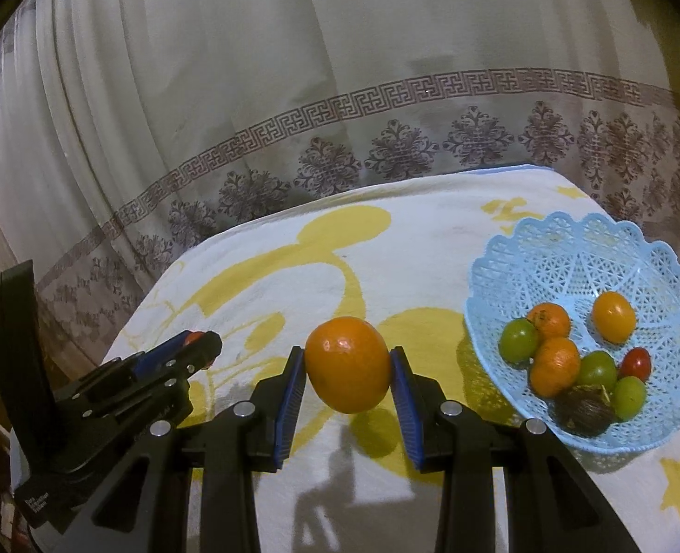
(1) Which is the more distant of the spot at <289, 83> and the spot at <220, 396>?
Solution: The spot at <289, 83>.
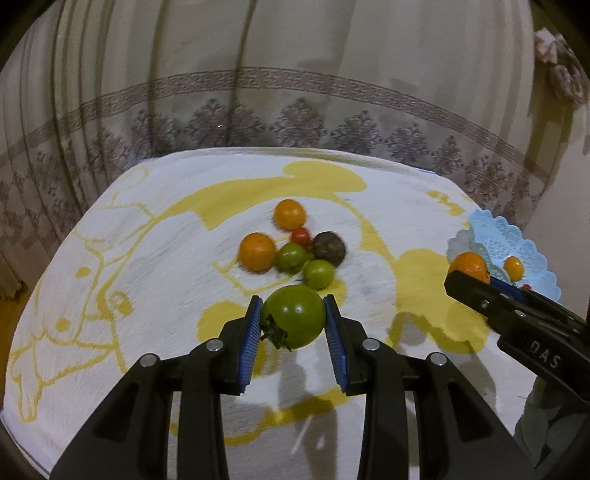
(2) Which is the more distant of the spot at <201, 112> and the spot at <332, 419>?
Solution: The spot at <201, 112>.
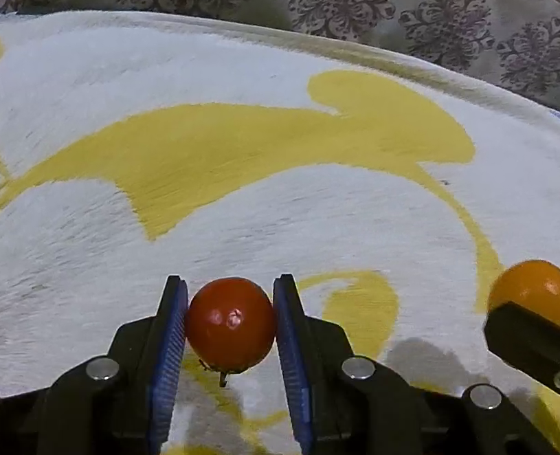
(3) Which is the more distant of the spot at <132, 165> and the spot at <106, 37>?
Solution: The spot at <106, 37>.
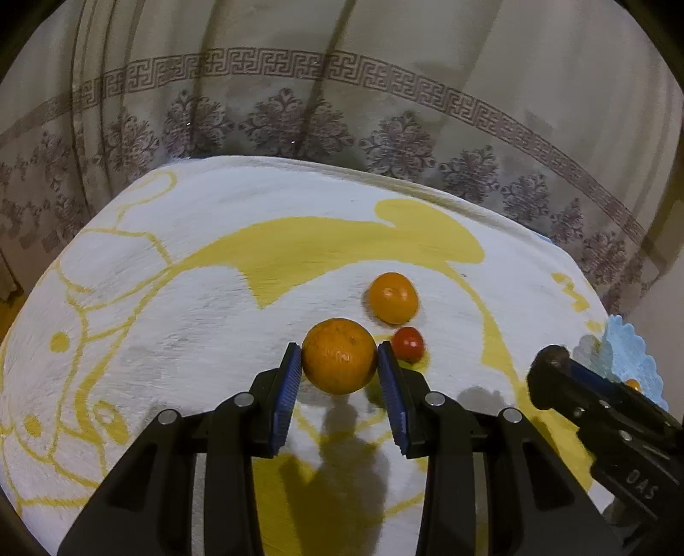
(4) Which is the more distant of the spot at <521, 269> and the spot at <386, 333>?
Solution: The spot at <521, 269>.
